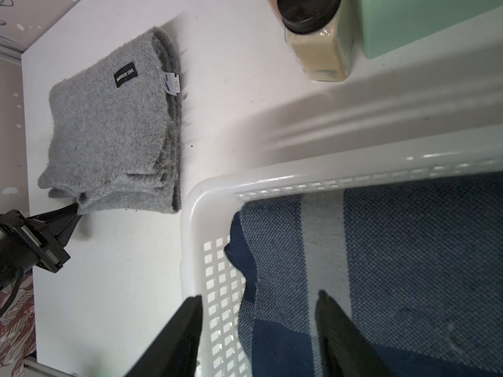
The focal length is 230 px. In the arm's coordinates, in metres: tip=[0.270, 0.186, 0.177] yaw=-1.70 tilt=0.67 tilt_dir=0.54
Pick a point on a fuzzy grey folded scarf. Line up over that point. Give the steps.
Fuzzy grey folded scarf: pixel (110, 124)
Going straight down, the gripper lands at: (306, 256)
Error right in the image: about -0.310 m
Error up in the image: about 0.135 m
Image right, in the arm's axes = (cos(yaw), sin(yaw)) = (cos(-1.70), sin(-1.70)) = (-0.129, -0.992)
Image up, in the arm's axes = (-sin(yaw), cos(yaw)) = (0.992, -0.129)
Move = error right * image right + error up * image up = -0.310 * (-0.129, -0.992) + 0.135 * (0.992, -0.129) = (0.174, 0.290) m
New position = tip + move = (0.270, 0.186) + (0.174, 0.290) = (0.444, 0.476) m
Distance to move = sqrt(0.174^2 + 0.290^2) = 0.338 m
Lined up before the move (within 0.02 m)? 0.338 >= 0.02, so no
